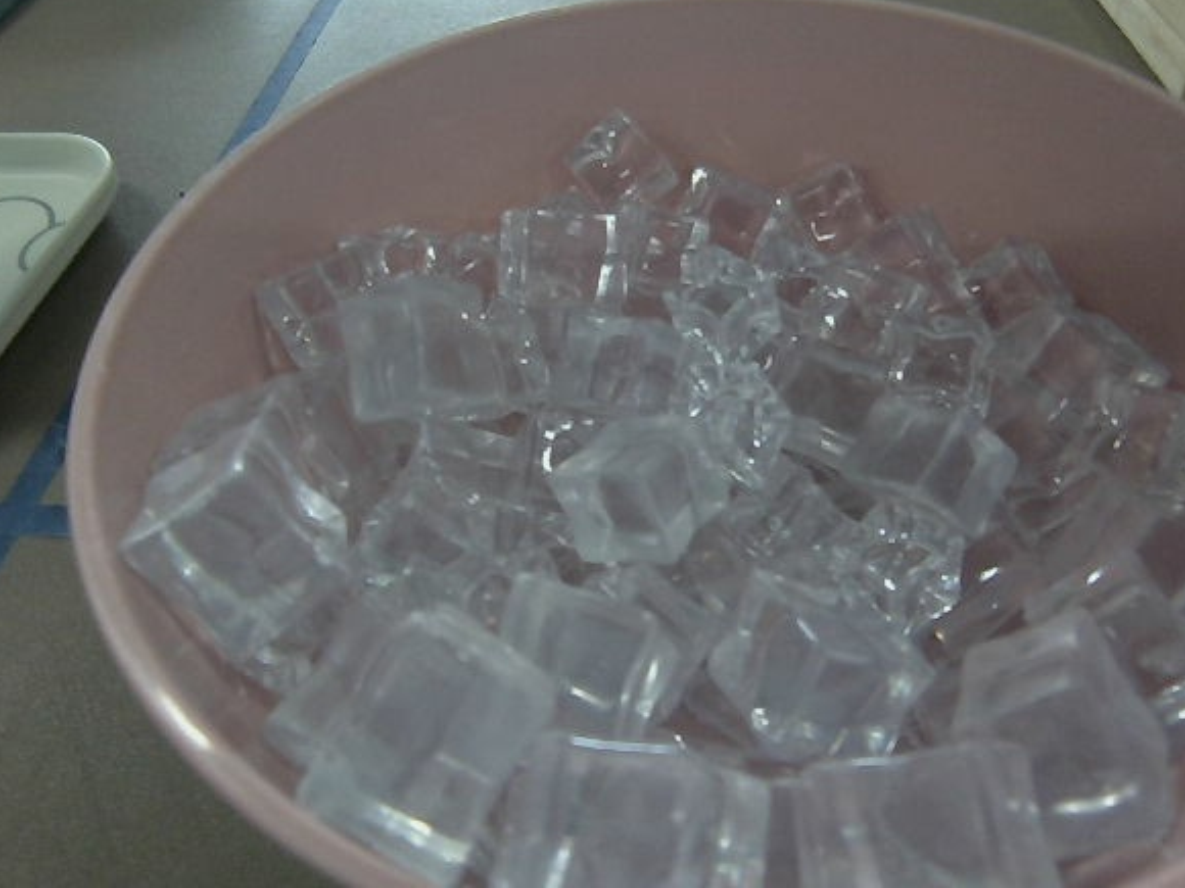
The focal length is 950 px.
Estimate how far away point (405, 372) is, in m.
0.185
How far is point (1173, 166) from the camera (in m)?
0.183
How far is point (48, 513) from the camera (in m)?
0.244
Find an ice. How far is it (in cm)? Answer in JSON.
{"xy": [446, 709], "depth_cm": 12.9}
